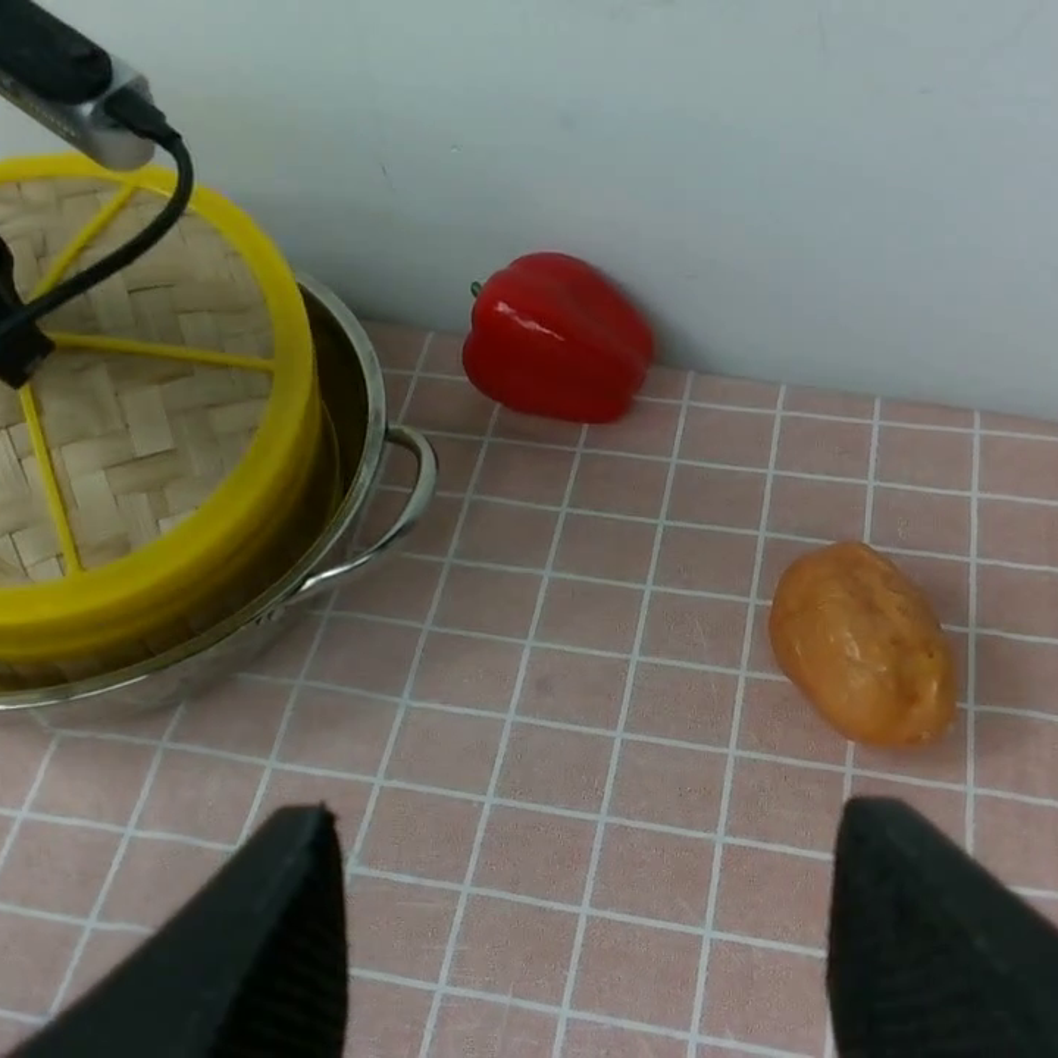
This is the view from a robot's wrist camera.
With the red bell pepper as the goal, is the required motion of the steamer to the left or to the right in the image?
right
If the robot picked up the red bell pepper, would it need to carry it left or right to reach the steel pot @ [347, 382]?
left
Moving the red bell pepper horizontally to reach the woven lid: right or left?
left
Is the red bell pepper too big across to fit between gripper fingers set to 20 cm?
no
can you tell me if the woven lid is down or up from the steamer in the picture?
up
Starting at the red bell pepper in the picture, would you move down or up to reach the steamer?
down
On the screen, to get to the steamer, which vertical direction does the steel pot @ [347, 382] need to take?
down
